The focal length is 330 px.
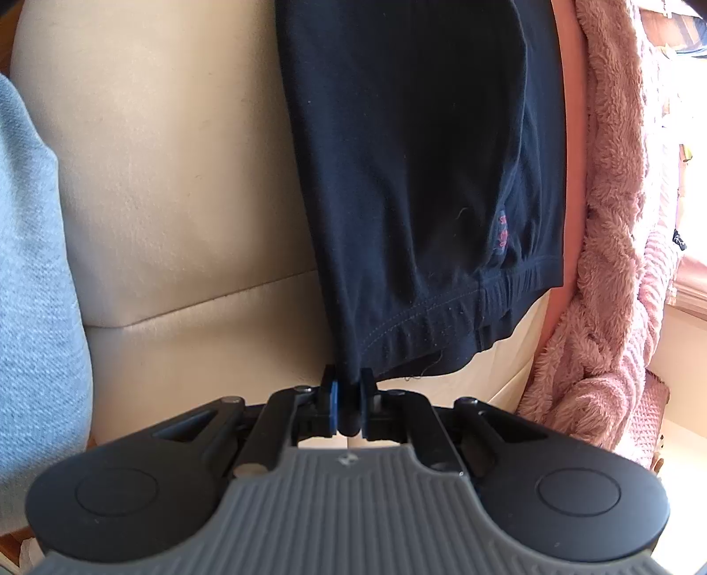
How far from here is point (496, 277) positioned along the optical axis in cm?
23.5

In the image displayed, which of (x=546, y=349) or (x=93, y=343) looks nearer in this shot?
(x=93, y=343)

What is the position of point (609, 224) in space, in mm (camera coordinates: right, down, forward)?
(358, -102, 344)

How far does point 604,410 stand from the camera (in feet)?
1.008

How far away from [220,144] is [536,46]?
0.316 meters

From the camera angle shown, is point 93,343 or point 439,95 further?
point 439,95

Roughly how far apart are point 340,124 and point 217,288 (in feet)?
0.285

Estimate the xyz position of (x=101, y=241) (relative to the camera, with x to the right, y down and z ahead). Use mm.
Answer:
(-94, -21, 96)

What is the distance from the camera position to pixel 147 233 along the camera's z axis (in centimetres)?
10.7

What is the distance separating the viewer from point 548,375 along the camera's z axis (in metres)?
0.408

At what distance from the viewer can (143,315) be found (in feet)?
0.376

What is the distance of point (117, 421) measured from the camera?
0.381ft

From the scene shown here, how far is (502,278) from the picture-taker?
0.242m

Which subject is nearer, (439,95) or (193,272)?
(193,272)

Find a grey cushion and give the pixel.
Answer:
(31, 287)

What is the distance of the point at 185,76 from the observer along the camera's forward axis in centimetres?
9.3

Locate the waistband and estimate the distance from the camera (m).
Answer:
(442, 318), 0.204 m

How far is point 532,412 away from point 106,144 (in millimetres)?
531

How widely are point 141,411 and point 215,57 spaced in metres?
0.155
